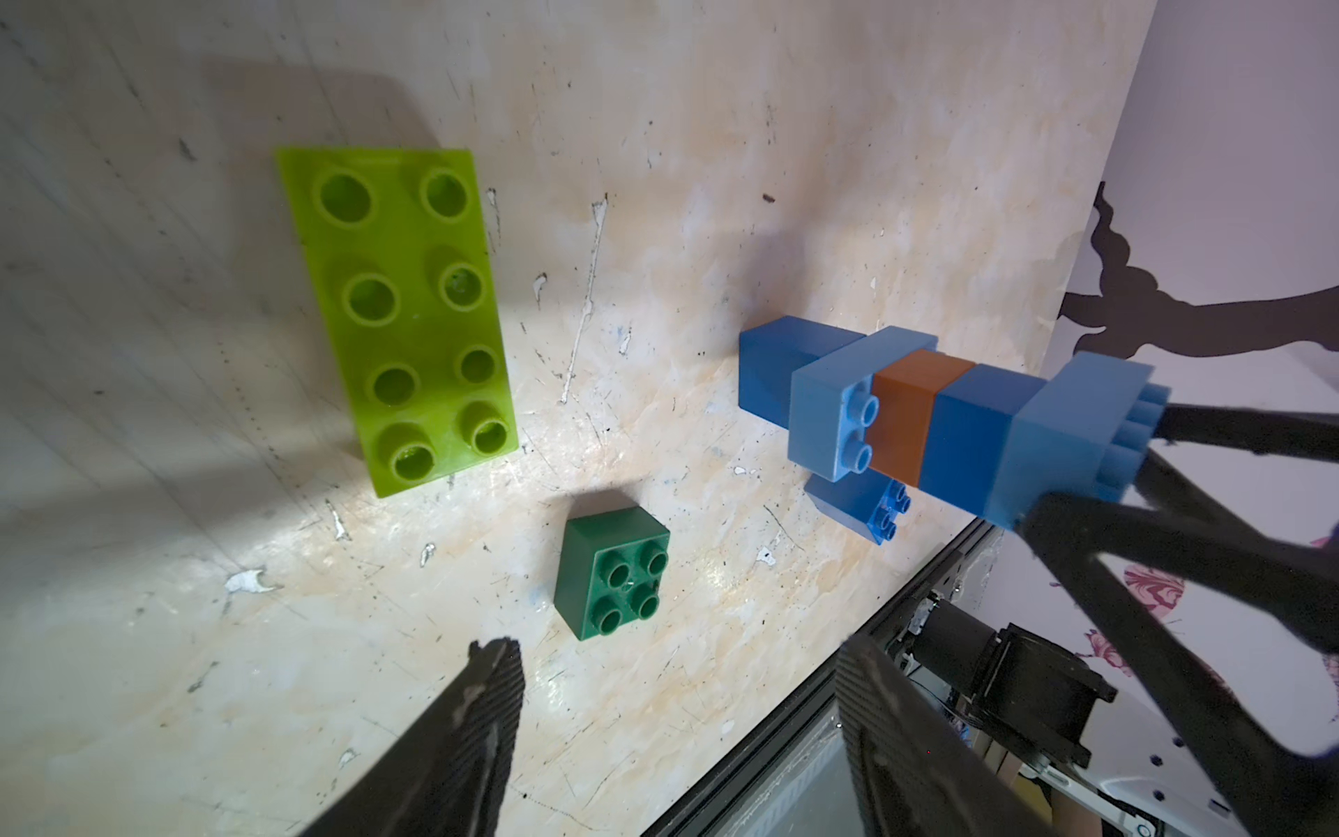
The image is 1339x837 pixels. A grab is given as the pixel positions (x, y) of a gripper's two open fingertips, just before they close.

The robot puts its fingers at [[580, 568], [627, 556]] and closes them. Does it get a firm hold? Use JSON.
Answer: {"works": false, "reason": "too_narrow"}

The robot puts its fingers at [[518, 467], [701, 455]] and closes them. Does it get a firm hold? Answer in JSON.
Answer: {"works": false, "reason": "misses"}

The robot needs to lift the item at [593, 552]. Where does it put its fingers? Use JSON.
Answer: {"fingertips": [[570, 646], [578, 489]]}

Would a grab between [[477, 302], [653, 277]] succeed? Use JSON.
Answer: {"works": false, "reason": "finger_hits_object"}

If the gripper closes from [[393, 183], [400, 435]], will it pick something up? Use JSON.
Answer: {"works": false, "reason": "too_narrow"}

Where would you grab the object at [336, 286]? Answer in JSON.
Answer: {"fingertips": [[251, 344], [522, 299]]}

